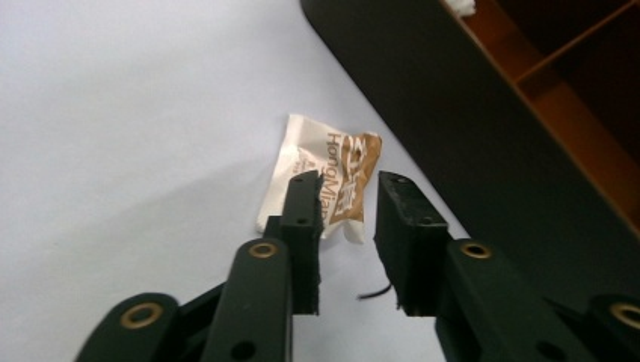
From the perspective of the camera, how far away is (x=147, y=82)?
137mm

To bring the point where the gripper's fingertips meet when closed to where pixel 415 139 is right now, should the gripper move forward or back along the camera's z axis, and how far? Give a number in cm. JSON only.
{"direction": "forward", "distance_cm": 3.4}

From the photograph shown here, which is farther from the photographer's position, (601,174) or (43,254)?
(601,174)

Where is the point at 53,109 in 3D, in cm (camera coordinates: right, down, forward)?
(-10.2, -2.7, 12.4)

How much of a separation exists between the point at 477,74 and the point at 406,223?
6.5 cm

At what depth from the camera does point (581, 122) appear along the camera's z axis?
0.191 metres

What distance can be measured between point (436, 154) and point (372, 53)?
0.170 feet

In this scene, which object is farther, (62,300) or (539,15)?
(539,15)

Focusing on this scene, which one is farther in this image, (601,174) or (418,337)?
(601,174)

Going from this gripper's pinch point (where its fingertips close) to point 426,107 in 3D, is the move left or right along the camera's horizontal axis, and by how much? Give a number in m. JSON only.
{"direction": "right", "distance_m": 0.033}

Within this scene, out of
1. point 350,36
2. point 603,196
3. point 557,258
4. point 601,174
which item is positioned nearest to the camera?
point 603,196

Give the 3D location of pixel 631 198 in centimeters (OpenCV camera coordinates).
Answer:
(17.5, 1.0, 18.1)

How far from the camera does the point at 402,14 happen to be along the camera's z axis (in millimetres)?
119

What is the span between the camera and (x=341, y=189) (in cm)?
12.9

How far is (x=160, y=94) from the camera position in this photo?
13.7cm

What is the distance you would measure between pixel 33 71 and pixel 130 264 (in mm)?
86

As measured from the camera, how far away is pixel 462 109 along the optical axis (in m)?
0.118

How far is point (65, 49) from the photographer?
0.436 ft

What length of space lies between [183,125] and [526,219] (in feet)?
0.453

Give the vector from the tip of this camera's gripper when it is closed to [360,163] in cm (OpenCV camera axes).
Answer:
(0.6, -1.3, 1.7)

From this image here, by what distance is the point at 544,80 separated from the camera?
0.636 ft

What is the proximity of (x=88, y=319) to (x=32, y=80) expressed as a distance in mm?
93

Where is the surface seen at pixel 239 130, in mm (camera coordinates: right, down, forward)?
(-34, -21, 140)

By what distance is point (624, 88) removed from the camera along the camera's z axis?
0.581 feet

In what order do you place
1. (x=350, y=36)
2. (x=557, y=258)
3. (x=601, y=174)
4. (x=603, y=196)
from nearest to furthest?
1. (x=603, y=196)
2. (x=557, y=258)
3. (x=350, y=36)
4. (x=601, y=174)

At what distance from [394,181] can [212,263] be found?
7.4cm

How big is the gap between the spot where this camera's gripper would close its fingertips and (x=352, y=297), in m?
0.044
